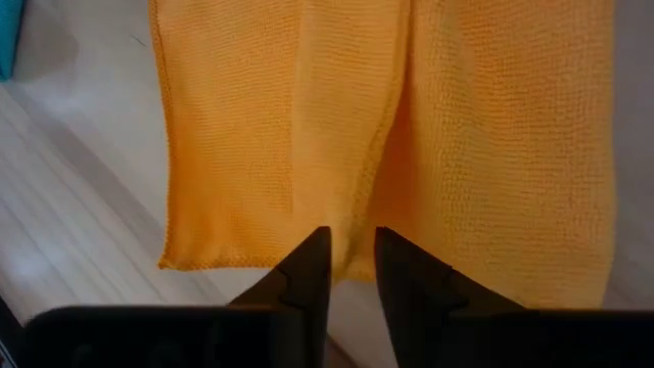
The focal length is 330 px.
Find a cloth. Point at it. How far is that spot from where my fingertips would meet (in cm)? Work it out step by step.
Where the fingertips would meet: at (360, 245), depth ≈ 11.0 cm
Cloth: at (405, 116), depth ≈ 11.7 cm
Forward = object depth - fingertip depth = 11.7 - 11.0 = 0.7 cm
Right of the fingertips ≈ 1.7 cm
Down from the fingertips ≈ -4.4 cm
Distance = √(forward² + right² + down²) = √(0.7² + 1.7² + (-4.4)²) = 4.8 cm
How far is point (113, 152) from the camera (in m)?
0.227
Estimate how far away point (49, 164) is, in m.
0.270
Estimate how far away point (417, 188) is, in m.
0.121
